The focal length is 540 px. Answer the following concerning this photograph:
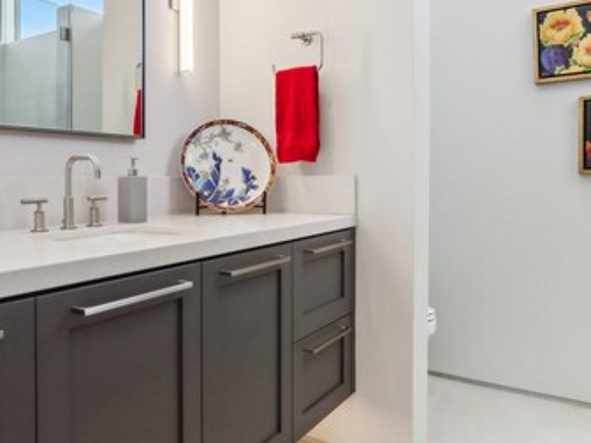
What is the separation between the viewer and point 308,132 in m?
2.13

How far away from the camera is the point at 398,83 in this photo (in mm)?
2038

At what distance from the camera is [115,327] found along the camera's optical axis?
3.36 ft

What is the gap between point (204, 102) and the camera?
2.32 m

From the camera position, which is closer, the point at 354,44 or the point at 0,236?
the point at 0,236

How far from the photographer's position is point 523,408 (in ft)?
9.06

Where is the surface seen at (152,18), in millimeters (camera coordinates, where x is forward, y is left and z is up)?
(2020, 564, 801)

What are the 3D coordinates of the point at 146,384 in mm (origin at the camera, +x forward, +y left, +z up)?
(1114, 309, -333)

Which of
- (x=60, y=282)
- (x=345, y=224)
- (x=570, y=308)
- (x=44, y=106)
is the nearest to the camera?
(x=60, y=282)

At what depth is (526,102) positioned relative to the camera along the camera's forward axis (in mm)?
2804

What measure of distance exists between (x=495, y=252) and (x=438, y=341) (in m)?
0.57

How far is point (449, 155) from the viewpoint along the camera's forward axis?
300 cm

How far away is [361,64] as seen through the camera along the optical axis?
2096 mm

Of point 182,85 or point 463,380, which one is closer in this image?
point 182,85

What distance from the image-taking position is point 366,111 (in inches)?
82.7

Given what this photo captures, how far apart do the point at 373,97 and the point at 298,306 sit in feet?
2.84

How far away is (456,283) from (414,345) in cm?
99

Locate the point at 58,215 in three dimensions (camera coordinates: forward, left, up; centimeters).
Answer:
(162, 75, 2)

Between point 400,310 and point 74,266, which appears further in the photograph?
point 400,310

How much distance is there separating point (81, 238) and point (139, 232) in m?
0.19

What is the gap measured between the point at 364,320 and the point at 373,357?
139 millimetres

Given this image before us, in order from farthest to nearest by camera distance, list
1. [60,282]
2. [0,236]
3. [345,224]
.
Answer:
[345,224] → [0,236] → [60,282]

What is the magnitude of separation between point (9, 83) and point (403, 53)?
136 centimetres
